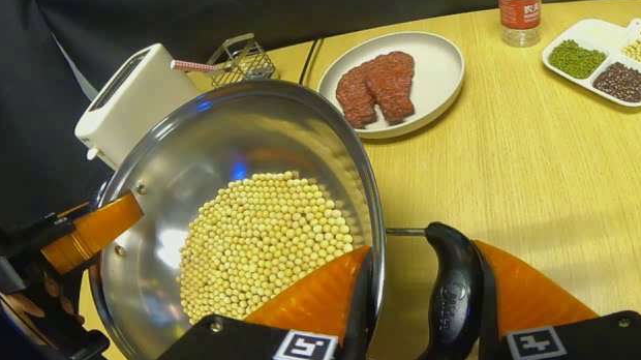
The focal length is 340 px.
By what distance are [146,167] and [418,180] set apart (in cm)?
27.5

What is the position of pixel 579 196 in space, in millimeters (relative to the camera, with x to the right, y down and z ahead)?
(232, 30, 239)

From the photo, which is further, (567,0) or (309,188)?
(567,0)

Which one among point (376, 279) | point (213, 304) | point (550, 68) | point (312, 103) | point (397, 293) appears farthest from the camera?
point (550, 68)

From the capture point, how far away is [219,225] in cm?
27.4

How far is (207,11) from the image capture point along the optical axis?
570 mm

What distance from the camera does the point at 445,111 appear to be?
0.371 m

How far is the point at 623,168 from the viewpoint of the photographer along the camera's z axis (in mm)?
222

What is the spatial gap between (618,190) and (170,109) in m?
0.629

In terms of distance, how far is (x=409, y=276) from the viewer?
10.92 inches

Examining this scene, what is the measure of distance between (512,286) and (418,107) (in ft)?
1.089

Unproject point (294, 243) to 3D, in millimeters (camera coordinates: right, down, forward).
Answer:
(-20, 51, 232)

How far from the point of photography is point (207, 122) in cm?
27.9

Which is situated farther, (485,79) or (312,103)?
(485,79)

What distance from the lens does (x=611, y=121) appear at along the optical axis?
9.79 inches

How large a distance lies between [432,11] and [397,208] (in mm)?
399

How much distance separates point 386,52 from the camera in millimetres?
462

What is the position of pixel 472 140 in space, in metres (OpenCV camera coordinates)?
(0.165, -0.046, 0.332)

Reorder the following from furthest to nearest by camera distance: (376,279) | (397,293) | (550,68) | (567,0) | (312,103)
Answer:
(567,0) > (550,68) > (397,293) > (312,103) > (376,279)

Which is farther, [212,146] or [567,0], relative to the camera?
[567,0]

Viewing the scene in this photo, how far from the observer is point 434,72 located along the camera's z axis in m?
0.404

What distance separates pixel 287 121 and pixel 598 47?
0.399 meters

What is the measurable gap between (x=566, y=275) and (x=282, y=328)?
0.246 meters
